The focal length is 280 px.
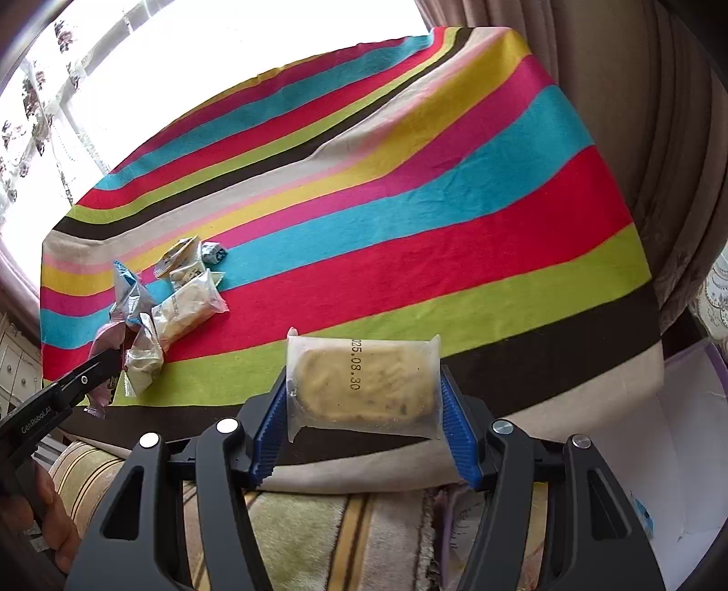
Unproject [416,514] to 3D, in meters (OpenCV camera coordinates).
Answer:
(0.028, 0.116, 0.119)

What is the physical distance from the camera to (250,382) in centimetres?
17.6

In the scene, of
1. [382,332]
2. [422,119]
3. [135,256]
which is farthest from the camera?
[135,256]

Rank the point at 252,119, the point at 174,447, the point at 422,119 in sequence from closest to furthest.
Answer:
the point at 174,447 < the point at 422,119 < the point at 252,119

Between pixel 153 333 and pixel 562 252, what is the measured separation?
347 millimetres

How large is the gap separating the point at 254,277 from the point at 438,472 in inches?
8.34

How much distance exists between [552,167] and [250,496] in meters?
0.319

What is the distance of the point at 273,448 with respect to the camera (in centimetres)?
8.1

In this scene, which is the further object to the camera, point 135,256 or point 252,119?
point 252,119

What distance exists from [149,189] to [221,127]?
0.653ft

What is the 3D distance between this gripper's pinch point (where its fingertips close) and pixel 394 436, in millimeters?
38

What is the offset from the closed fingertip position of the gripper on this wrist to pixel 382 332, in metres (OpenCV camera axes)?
(0.010, -0.018, 0.047)

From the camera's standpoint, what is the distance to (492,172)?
0.696ft

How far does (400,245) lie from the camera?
218 millimetres

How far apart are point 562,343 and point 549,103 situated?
0.195 metres

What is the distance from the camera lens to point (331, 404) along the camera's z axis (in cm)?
10.3

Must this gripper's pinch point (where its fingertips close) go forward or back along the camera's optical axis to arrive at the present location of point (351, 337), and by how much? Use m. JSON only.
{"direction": "forward", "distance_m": 0.050}

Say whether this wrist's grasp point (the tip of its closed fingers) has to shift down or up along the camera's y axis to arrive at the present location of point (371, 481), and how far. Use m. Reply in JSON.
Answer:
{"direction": "down", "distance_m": 0.056}

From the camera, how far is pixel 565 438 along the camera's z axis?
10.8cm

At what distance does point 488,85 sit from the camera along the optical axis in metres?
0.193

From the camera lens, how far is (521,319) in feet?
0.512

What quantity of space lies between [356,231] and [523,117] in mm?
190

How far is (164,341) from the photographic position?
0.206 m

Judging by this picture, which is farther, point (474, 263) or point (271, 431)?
point (474, 263)

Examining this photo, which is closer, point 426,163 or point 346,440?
point 346,440

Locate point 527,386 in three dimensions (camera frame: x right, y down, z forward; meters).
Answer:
(0.090, 0.046, 0.132)

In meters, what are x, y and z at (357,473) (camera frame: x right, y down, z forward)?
(-0.004, 0.089, 0.127)
